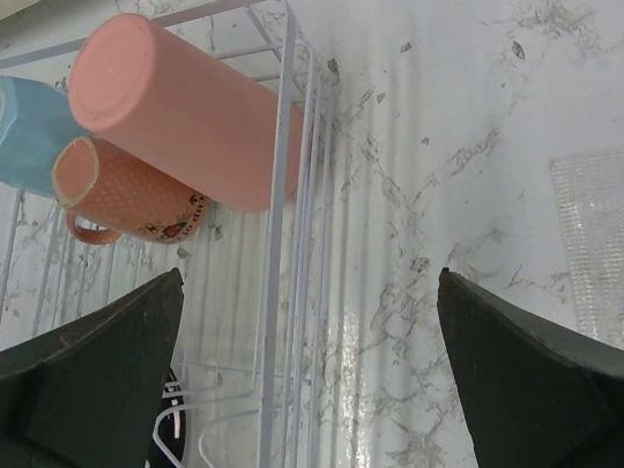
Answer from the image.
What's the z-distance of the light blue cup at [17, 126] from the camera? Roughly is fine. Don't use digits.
two hundred eighty-two millimetres
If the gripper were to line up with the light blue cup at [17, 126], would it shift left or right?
left
